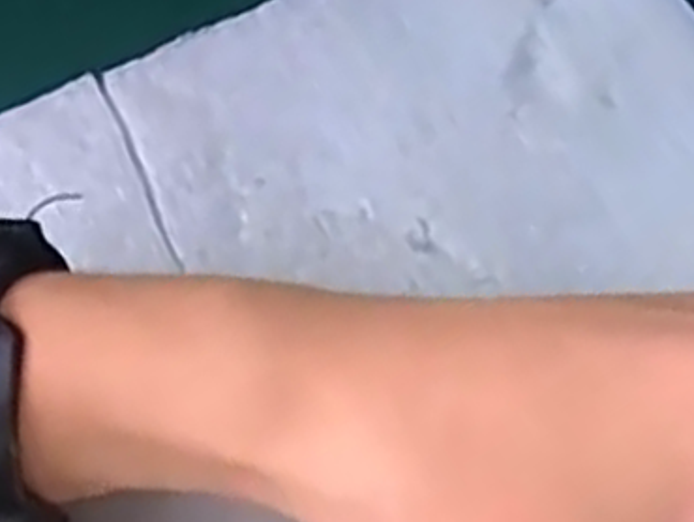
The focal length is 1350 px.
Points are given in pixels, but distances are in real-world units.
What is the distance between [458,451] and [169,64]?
15.6 cm

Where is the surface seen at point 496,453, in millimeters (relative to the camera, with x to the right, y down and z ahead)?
(23, 29, 213)

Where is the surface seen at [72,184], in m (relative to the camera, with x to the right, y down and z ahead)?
(-0.065, -0.018, 0.315)

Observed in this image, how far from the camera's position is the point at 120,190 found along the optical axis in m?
0.315

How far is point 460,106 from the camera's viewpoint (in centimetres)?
32.5

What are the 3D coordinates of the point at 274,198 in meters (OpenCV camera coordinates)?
(-0.017, -0.015, 0.318)

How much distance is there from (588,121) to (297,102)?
2.76 inches

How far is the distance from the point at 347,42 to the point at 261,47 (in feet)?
0.072

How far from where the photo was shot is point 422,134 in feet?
1.059

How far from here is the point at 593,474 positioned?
0.212 meters

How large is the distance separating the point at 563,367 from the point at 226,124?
0.134m

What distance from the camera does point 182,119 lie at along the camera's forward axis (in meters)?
0.327

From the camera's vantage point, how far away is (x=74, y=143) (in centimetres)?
32.2

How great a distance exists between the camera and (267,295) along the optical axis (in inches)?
9.43

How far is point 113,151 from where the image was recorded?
0.321m

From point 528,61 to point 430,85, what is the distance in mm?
25

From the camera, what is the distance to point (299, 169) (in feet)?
1.050

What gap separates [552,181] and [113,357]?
13.2 cm
